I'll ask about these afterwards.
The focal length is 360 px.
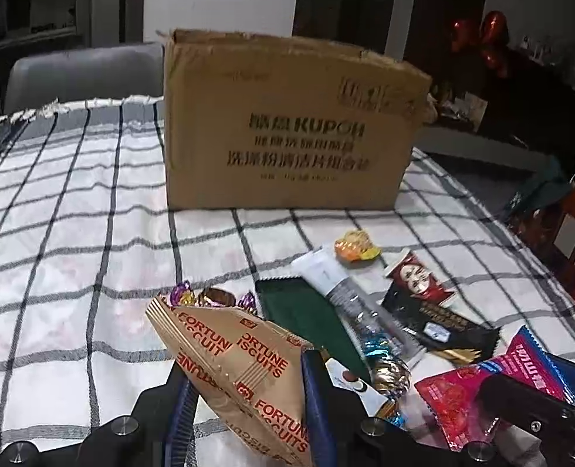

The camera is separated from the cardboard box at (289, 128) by 29.3 cm.
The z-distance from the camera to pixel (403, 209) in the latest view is 39.2 cm.
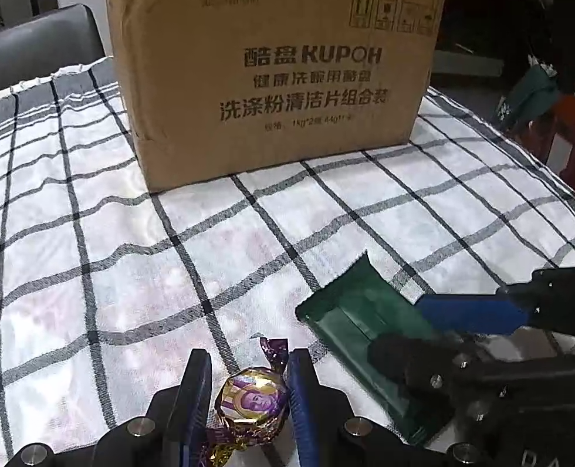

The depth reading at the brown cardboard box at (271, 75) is 21.0 cm.
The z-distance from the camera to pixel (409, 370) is 12.0 cm.
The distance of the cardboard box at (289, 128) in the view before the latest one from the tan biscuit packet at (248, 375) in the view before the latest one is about 23.6 cm.
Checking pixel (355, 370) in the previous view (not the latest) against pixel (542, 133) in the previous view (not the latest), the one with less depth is pixel (355, 370) in the previous view (not the latest).
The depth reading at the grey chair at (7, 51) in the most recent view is 43.3 cm.
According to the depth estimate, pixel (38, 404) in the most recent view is 12.2 cm from the camera.
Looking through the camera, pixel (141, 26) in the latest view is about 15.2 cm away.
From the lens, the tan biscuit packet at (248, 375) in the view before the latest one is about 9.4 cm away.
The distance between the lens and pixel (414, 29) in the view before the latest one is 215.7 cm.
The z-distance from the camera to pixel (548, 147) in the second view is 50.1 cm.
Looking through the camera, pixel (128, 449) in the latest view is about 6.2 cm away.
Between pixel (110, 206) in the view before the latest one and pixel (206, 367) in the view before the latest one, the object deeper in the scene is pixel (110, 206) in the view before the latest one.
